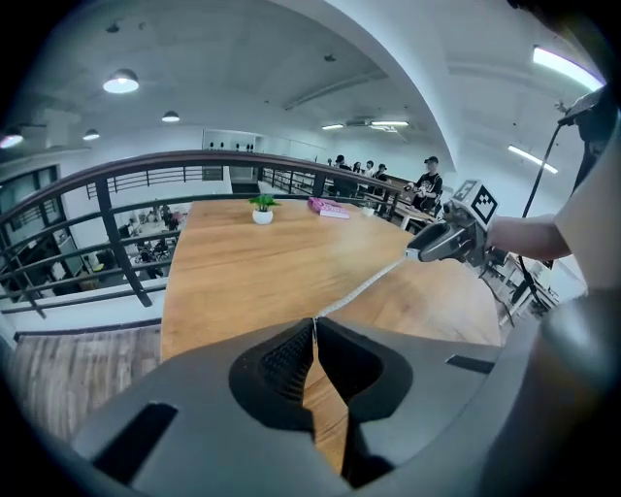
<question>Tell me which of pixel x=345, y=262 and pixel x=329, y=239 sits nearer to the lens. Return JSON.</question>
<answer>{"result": "pixel x=345, y=262"}</answer>
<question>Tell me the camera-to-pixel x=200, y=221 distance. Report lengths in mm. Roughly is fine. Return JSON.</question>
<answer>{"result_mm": 391}</answer>
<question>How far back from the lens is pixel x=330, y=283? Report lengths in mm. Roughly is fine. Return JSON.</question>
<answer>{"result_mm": 278}</answer>
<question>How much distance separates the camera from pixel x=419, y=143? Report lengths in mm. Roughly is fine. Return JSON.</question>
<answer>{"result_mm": 3580}</answer>
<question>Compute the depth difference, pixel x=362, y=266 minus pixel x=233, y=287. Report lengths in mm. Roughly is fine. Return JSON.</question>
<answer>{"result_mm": 133}</answer>
